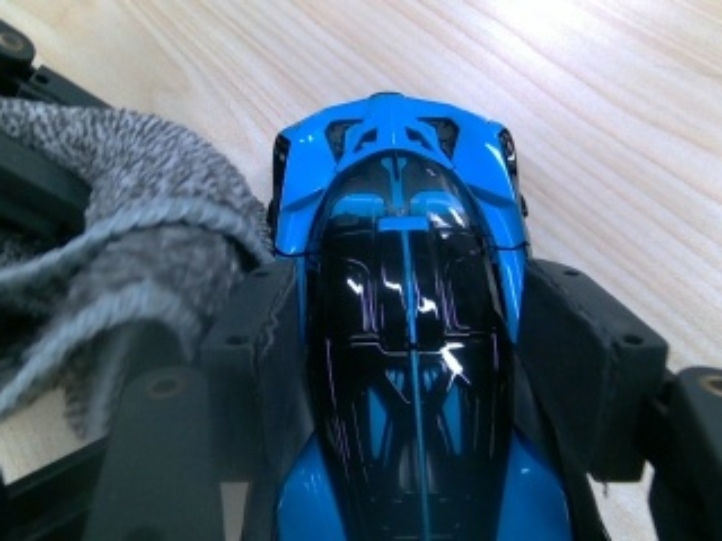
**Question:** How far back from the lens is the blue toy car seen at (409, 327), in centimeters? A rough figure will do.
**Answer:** About 8 cm.

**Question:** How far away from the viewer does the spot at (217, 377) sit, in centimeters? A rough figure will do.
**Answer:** The spot at (217, 377) sits about 7 cm away.

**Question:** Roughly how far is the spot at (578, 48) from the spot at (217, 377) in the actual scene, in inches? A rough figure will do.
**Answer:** Straight line: 7 in.

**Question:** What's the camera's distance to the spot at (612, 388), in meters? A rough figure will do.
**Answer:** Close to 0.07 m.

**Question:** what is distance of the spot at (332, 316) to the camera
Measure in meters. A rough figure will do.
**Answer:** Close to 0.09 m.

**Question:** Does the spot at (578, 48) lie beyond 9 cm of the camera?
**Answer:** yep

